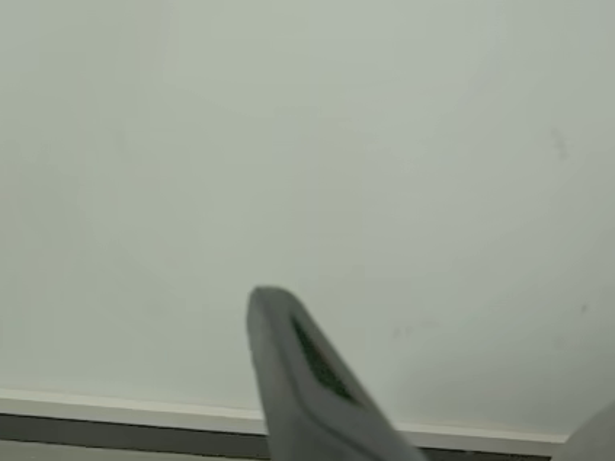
* **the spot at pixel 614,90 camera distance (inches):** 30
* **viewer distance to the spot at pixel 130,249 (inches):** 27
* **the spot at pixel 103,99 depth estimate (inches):** 24
* **Distance (the spot at pixel 207,231, the spot at pixel 108,279) (inches):** 4
* **the spot at pixel 207,231 distance to camera (inches):** 27
* **real distance the spot at pixel 134,460 to the spot at pixel 614,90 (inches):** 24
